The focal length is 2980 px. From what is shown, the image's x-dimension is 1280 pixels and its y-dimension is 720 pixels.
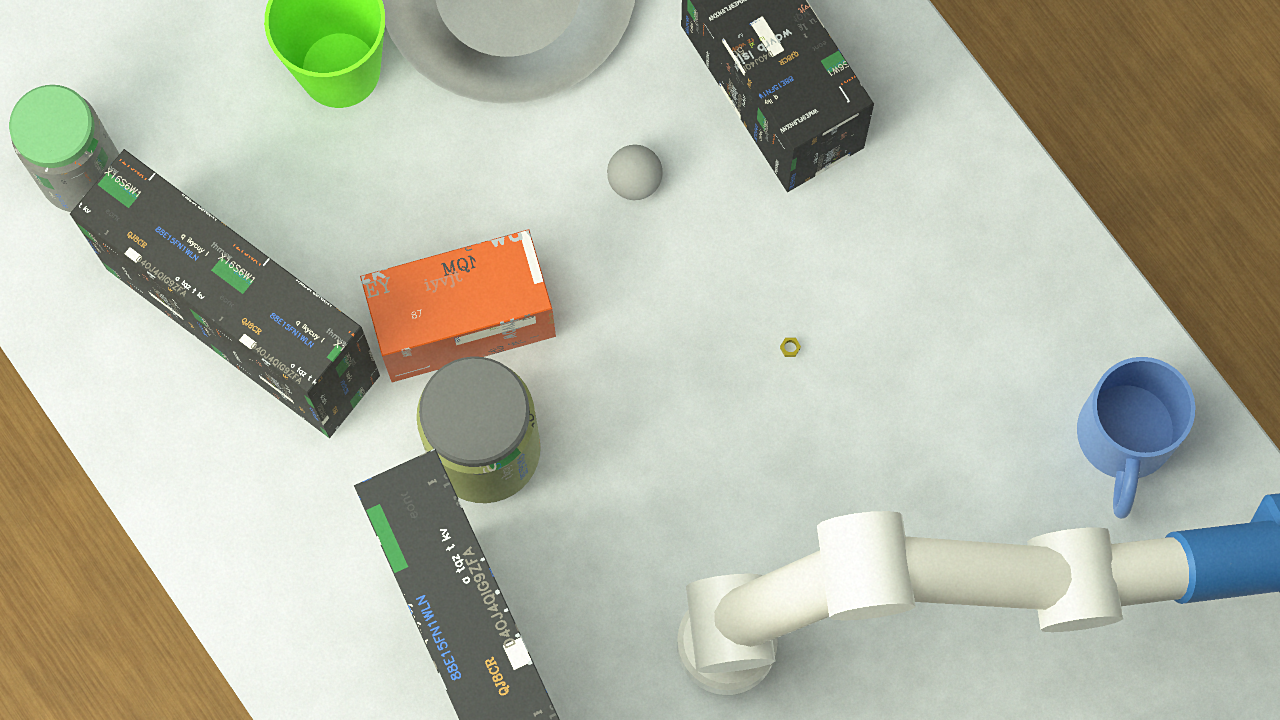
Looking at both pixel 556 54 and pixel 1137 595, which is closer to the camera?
pixel 1137 595

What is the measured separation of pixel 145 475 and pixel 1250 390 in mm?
1296

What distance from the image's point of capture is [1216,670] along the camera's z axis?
2064 mm

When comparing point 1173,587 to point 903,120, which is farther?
point 903,120

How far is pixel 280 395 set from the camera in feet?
6.82

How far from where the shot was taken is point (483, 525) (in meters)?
2.09

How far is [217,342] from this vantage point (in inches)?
81.13

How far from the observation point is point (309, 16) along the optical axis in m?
2.14

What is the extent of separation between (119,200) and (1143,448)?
2.399 ft

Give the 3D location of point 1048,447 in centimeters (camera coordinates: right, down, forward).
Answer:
(28.9, 6.2, 210.2)

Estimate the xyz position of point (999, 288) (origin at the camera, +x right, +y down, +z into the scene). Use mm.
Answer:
(257, -51, 2130)

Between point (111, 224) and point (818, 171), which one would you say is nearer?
point (111, 224)

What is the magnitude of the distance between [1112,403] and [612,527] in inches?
14.35

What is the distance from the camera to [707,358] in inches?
83.39

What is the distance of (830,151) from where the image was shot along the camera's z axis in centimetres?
210.8

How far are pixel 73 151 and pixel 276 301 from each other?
0.18 metres

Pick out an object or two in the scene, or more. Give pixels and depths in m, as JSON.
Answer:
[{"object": "cup", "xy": [329, 46], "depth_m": 2.171}, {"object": "box", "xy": [459, 305], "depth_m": 2.045}]

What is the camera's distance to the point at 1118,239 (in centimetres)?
300.8
